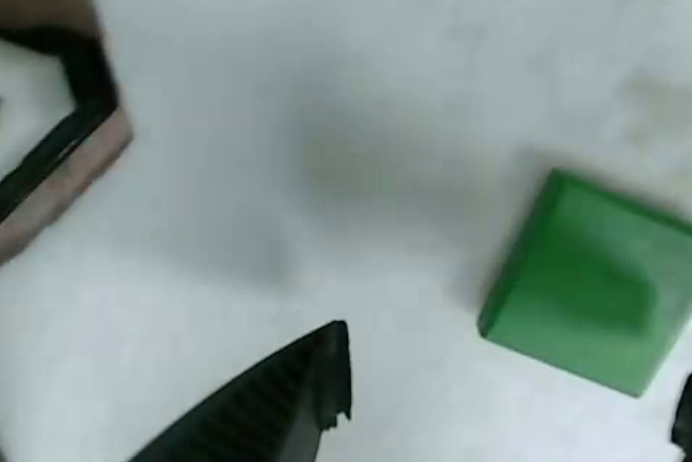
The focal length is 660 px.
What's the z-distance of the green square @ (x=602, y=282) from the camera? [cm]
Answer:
It's 12.3 centimeters away.
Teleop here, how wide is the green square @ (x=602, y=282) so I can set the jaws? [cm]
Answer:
3.6 centimeters, roughly.
